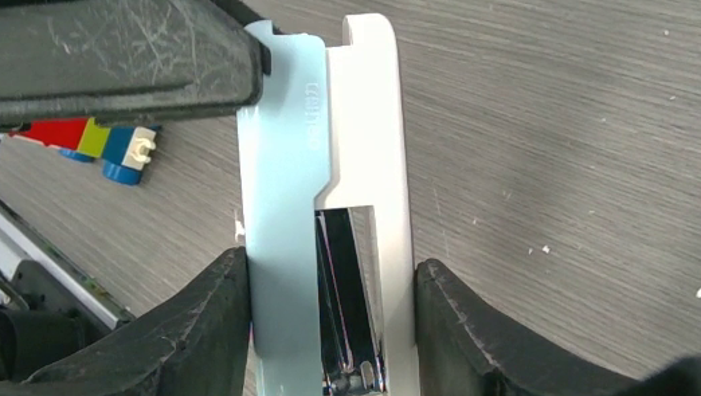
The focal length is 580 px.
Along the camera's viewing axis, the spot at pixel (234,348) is 12.1 centimeters out.
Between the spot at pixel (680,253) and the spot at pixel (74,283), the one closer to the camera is the spot at pixel (680,253).
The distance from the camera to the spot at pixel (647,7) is 30.2 centimeters.
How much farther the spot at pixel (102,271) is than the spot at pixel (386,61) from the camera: 33.2 centimeters.
